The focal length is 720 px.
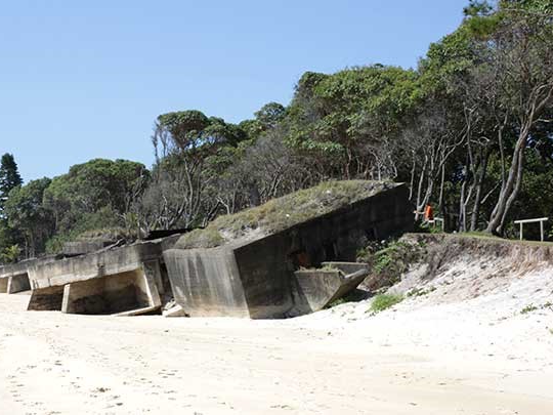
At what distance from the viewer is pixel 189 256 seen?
21136 millimetres

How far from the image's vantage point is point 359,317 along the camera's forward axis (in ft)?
55.1

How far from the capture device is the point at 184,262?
21.5 meters

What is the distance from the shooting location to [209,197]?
183ft

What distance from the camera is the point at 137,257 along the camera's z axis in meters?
25.3

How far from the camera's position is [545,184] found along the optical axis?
40.7m

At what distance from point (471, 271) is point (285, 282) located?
4.97 m

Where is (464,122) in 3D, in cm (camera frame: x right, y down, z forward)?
(792, -359, 3093)

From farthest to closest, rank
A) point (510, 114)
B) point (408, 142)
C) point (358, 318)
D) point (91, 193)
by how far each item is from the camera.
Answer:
point (91, 193) → point (408, 142) → point (510, 114) → point (358, 318)

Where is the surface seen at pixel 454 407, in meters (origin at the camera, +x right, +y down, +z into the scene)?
(2.06, 2.32, 8.52)

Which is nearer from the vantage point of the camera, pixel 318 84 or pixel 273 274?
pixel 273 274

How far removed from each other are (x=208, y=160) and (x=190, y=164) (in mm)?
1970

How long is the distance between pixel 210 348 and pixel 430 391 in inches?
224

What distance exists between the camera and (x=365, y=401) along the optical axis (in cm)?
885

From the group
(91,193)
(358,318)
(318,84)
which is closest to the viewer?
(358,318)

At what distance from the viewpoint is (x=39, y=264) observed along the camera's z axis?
33.3m

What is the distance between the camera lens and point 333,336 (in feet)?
49.7

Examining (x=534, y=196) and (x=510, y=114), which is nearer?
(x=510, y=114)

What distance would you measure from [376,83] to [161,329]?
19.9 m

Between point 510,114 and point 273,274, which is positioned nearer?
point 273,274

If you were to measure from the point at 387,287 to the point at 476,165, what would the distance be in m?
17.3

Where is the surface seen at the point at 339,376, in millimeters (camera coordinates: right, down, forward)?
(914, 2459, 10572)

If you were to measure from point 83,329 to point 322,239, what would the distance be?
22.8 feet
